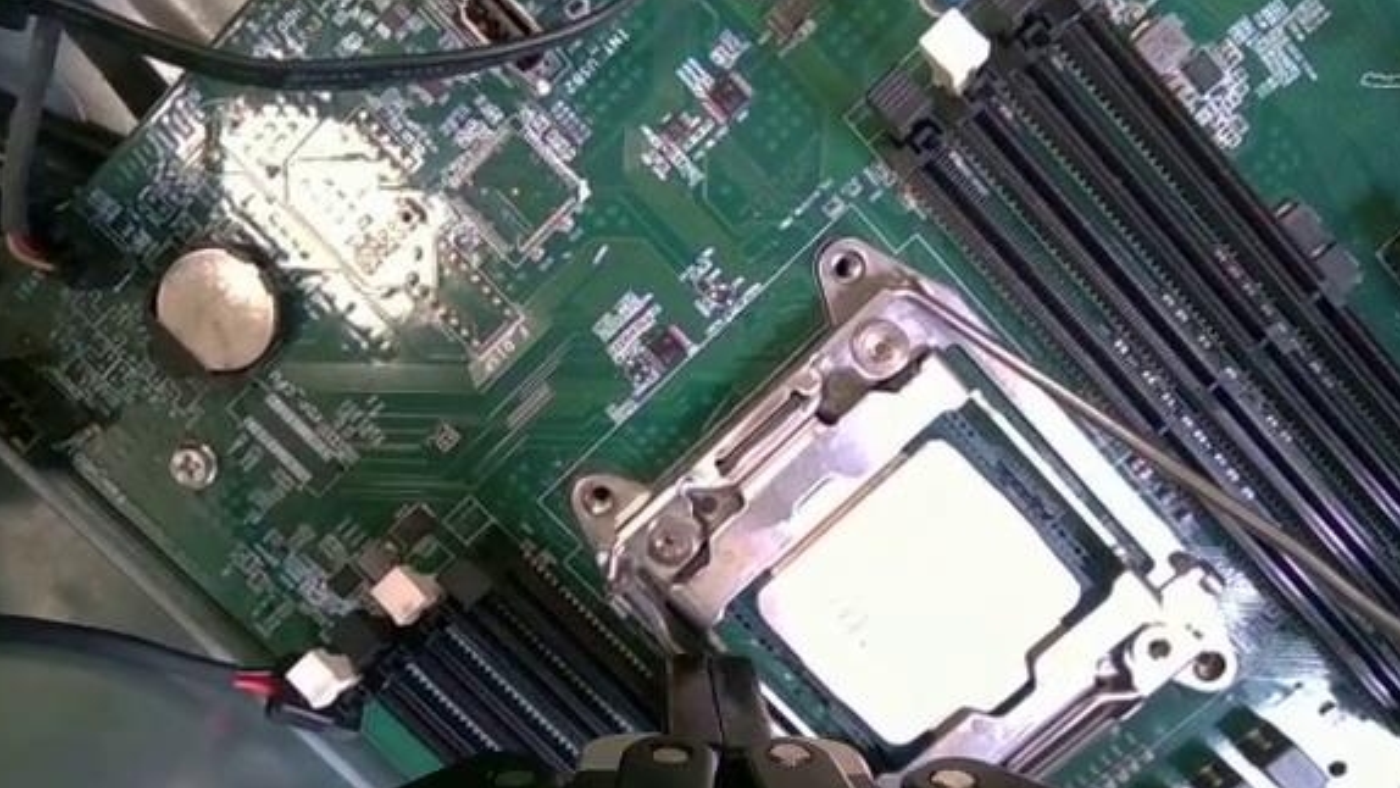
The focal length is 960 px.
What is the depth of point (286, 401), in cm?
16.3
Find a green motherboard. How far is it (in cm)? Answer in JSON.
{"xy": [462, 201], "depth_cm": 15.5}
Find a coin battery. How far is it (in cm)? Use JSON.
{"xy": [215, 306], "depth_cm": 15.5}
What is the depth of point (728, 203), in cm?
15.4
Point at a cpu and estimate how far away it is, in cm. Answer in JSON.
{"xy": [928, 579], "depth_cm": 15.6}
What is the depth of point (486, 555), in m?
0.155
